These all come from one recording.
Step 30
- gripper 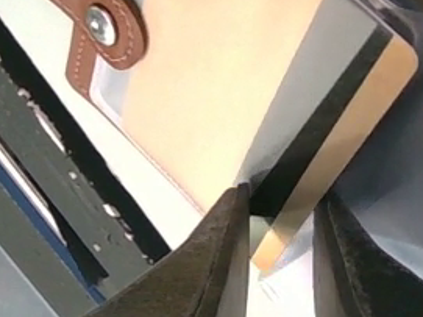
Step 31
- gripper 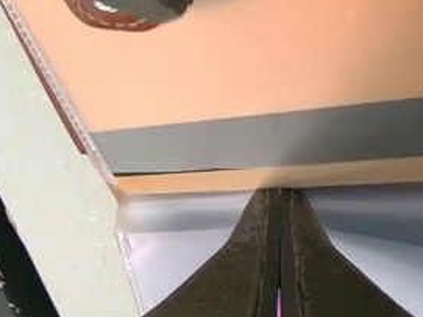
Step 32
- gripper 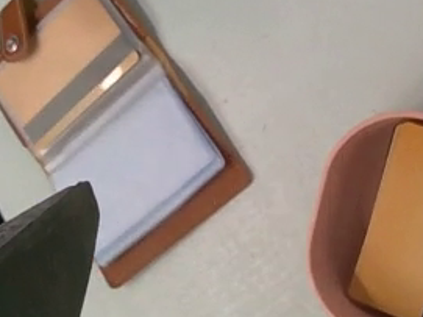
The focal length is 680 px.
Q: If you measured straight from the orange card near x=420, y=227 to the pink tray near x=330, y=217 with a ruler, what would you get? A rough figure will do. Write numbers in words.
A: forty millimetres
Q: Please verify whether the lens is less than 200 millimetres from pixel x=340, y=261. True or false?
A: false
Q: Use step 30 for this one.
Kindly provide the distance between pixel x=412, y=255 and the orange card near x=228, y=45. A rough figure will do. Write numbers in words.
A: fifty-four millimetres
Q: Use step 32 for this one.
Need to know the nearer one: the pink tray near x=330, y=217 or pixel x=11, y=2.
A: the pink tray near x=330, y=217
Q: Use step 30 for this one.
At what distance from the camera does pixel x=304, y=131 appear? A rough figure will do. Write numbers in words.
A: one hundred twenty-four millimetres
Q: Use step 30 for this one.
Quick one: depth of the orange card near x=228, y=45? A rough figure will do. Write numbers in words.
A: one hundred twenty-eight millimetres
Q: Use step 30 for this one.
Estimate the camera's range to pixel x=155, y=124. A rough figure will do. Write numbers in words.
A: one hundred sixty-four millimetres
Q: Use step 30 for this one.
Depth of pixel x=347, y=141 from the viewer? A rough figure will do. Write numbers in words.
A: one hundred sixteen millimetres
